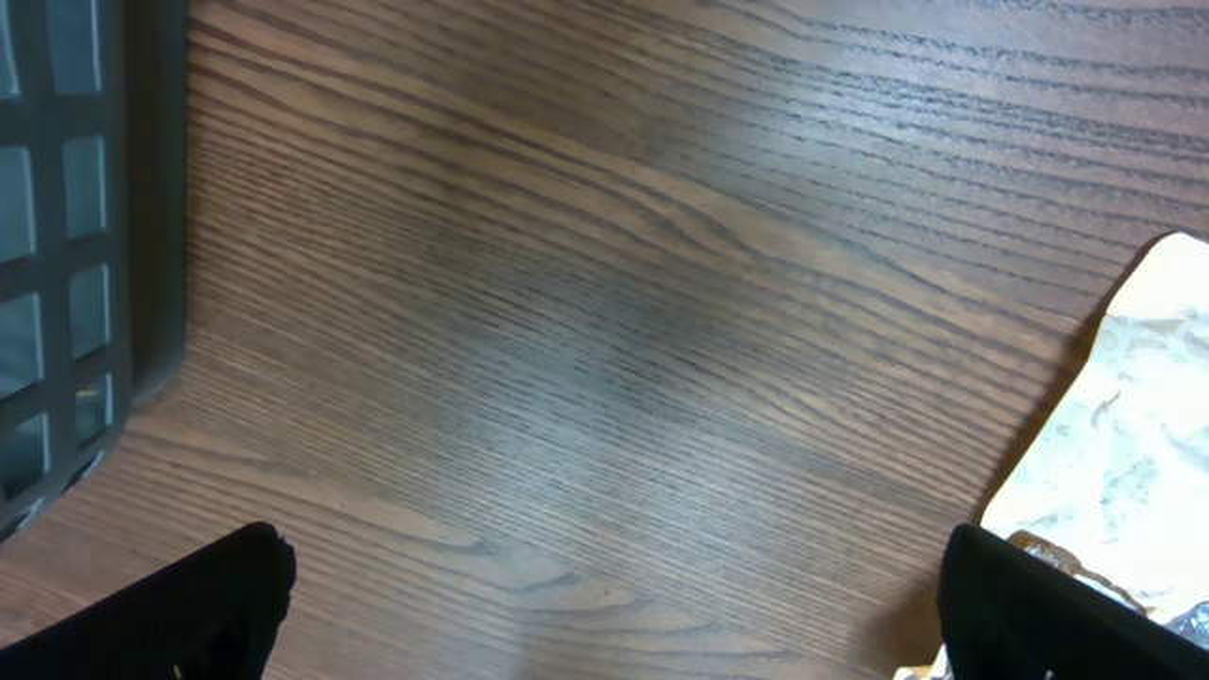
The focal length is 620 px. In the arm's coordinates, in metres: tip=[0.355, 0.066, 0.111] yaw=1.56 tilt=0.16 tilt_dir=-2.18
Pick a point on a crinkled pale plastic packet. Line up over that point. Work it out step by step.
Crinkled pale plastic packet: at (1102, 499)
Spot straight below the gripper: (649, 321)
Offset right in the image ≈ 0.147 m
Offset up in the image ≈ -0.048 m
Image right, in the arm's axes = (cos(yaw), sin(yaw)) = (cos(1.56), sin(1.56)) = (0.011, 1.000)
Image up, in the arm's axes = (-sin(yaw), cos(yaw)) = (-1.000, 0.011)
Move = offset right × image right + offset up × image up = 0.147 × (0.011, 1.000) + (-0.048) × (-1.000, 0.011) = (0.050, 0.146) m
Target = tip + move = (0.355, 0.066) + (0.050, 0.146) = (0.405, 0.212) m
Length of the move = √(0.050² + 0.146²) = 0.154 m
Lined up before the move (within 0.02 m)? 0.154 ≥ 0.02, so no
